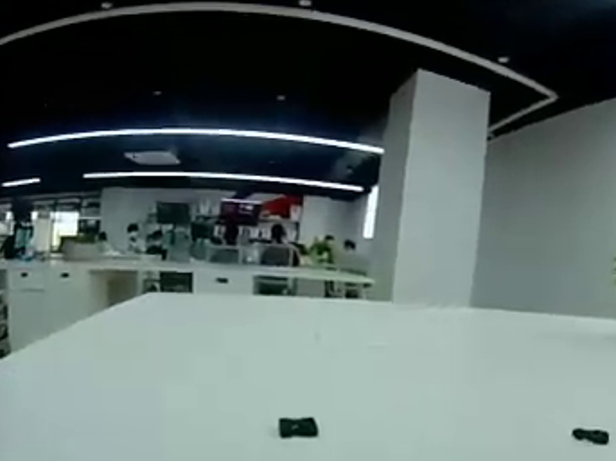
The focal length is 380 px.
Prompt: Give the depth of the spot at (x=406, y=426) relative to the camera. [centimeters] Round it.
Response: 27

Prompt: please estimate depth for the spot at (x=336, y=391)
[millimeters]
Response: 343

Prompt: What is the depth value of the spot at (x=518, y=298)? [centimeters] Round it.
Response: 315

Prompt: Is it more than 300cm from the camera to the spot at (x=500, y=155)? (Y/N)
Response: Y.

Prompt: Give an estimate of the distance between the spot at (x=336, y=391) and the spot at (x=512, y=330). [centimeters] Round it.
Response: 61

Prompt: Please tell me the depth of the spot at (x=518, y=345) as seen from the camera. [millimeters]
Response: 600

